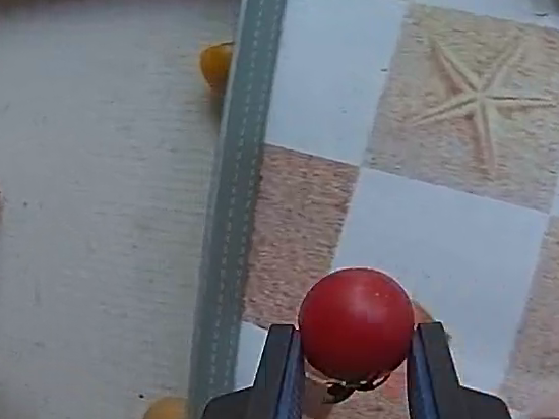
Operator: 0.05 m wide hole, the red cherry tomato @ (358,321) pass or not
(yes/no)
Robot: yes
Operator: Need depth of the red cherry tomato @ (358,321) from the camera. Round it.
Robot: 0.11 m
